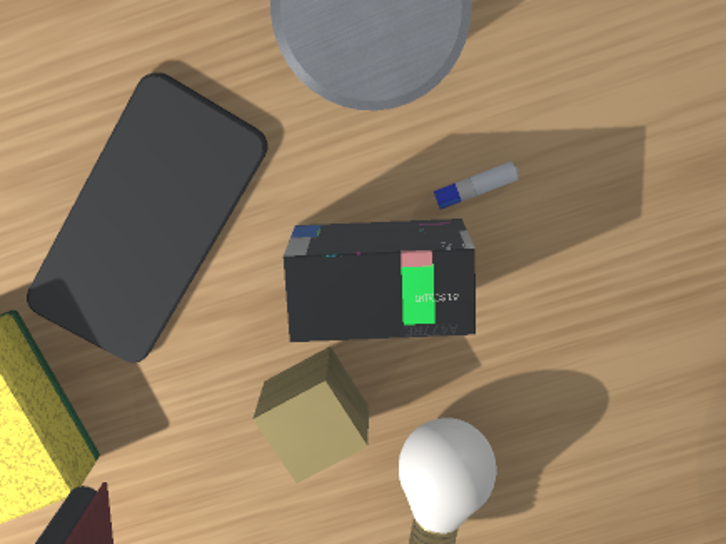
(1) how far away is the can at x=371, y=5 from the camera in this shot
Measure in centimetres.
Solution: 27.6 centimetres
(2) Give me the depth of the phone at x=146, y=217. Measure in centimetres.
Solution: 40.7 centimetres
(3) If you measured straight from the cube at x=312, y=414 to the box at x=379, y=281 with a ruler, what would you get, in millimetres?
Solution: 85 millimetres
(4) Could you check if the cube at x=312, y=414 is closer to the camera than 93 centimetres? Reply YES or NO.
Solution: YES
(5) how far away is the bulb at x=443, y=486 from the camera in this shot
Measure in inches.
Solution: 15.9 inches
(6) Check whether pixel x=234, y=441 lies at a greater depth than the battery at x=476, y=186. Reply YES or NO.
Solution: YES
